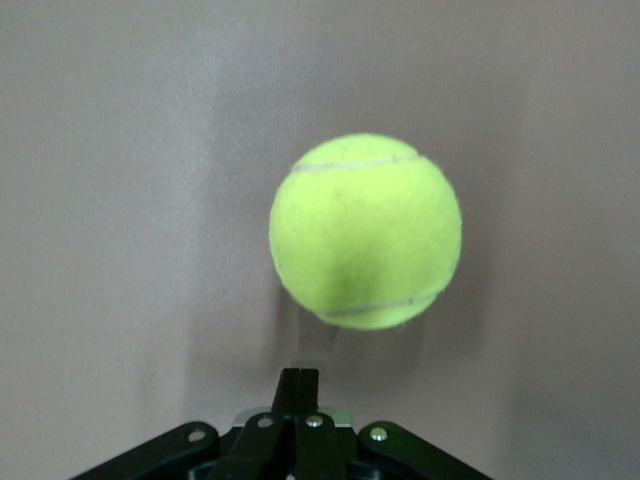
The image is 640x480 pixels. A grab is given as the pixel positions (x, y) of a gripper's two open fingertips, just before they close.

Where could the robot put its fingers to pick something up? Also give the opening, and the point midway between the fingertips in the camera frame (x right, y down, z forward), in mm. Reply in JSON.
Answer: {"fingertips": [[311, 333], [402, 119]], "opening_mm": 82, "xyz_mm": [12, -6, 136]}

